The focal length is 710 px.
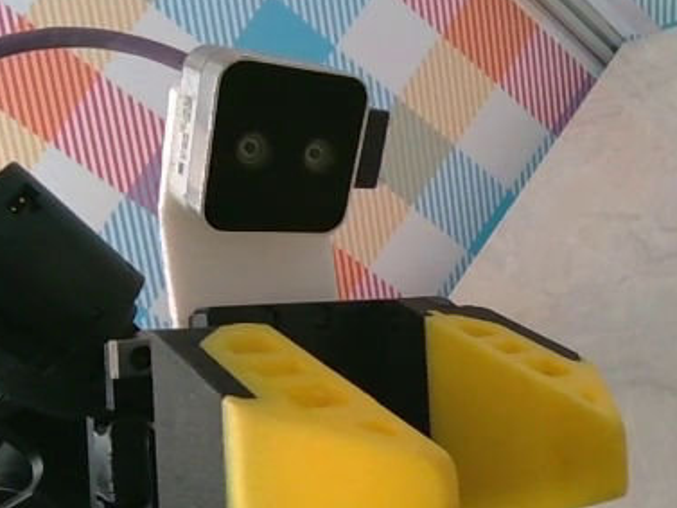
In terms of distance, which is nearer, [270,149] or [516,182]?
[270,149]

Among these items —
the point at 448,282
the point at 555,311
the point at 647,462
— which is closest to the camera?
the point at 647,462

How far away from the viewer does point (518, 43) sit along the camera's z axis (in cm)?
83.0

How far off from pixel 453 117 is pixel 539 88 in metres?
0.115

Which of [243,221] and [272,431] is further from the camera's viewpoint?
[243,221]

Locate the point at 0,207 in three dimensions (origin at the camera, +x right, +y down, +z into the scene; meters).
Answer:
(-0.102, -0.014, 0.216)

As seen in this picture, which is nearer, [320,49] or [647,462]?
[647,462]

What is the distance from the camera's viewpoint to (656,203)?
1.795 feet

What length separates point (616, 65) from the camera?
76.7cm

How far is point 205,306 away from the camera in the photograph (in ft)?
0.605

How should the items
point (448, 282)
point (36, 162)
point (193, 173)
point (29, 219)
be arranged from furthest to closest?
point (448, 282), point (36, 162), point (29, 219), point (193, 173)

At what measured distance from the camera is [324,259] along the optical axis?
195 millimetres

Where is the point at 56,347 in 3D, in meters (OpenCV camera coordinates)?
(-0.087, 0.029, 0.219)

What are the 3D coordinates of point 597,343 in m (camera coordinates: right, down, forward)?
(0.187, 0.065, 0.502)

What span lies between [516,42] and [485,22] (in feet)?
0.145

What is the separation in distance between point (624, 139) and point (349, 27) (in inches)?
12.42

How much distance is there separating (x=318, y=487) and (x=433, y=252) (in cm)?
72.9

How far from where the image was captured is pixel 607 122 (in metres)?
0.701

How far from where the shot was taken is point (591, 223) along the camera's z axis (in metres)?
0.610

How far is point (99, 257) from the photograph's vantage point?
0.769 ft

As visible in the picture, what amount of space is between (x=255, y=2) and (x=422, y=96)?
207 mm

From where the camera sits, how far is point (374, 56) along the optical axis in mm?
791

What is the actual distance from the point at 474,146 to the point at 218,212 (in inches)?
27.26
